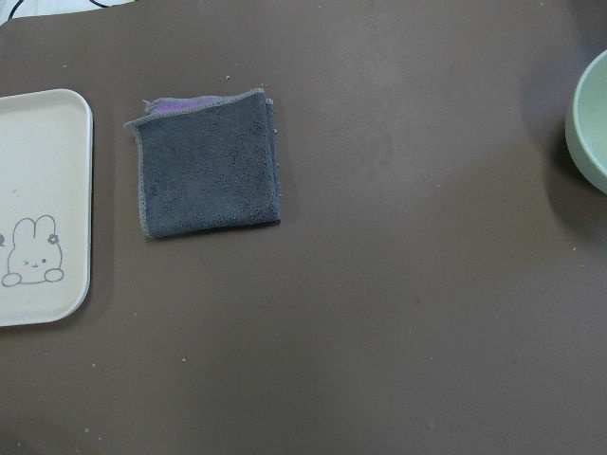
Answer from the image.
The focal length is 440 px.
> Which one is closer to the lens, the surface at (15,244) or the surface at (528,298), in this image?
surface at (528,298)
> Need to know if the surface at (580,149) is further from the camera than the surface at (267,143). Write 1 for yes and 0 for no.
0
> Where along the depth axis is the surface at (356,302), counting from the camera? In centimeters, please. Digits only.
36.3
